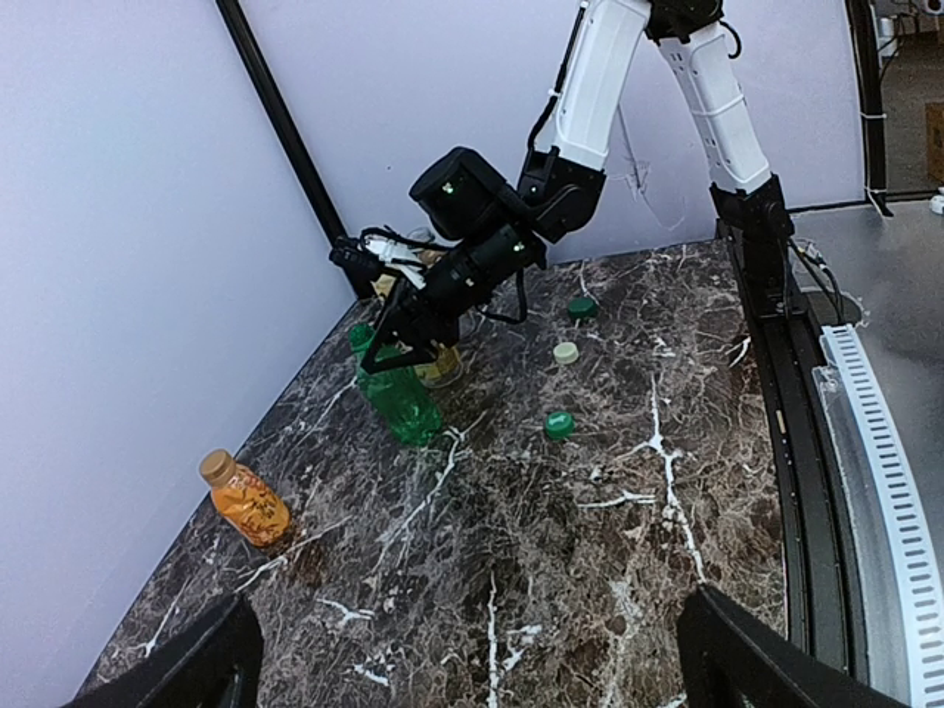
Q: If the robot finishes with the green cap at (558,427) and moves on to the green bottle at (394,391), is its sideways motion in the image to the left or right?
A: Left.
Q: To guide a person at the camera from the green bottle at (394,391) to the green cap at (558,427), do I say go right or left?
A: Right.
